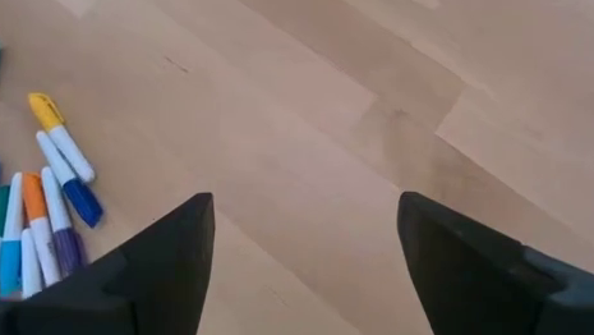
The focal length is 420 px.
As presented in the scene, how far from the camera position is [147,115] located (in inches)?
12.41

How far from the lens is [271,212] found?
11.73 inches

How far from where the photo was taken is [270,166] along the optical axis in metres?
0.304

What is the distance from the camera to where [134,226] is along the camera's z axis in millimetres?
300

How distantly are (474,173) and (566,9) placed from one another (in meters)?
0.150

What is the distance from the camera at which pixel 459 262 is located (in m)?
0.083

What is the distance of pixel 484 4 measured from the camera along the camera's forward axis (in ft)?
1.052

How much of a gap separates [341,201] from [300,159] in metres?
0.042

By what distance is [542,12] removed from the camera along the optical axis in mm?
317

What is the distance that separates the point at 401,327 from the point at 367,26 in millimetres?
220

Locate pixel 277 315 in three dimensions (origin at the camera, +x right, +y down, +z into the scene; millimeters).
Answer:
(-13, 99, 285)

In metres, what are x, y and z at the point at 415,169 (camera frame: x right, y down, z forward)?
(0.084, 0.001, 0.300)

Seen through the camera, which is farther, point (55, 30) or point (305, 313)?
point (55, 30)

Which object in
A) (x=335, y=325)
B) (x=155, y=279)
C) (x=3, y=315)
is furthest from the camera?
(x=335, y=325)

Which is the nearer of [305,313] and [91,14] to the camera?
[305,313]

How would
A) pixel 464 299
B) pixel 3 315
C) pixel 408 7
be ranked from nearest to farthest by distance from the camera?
pixel 3 315 → pixel 464 299 → pixel 408 7

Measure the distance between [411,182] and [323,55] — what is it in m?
0.116

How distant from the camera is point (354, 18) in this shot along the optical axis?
324 mm

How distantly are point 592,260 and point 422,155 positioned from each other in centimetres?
12.7

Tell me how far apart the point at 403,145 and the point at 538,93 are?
0.106 m

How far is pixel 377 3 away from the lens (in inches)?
12.81

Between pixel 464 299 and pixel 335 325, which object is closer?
pixel 464 299

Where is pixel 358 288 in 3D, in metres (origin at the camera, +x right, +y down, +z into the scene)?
(0.041, 0.081, 0.286)
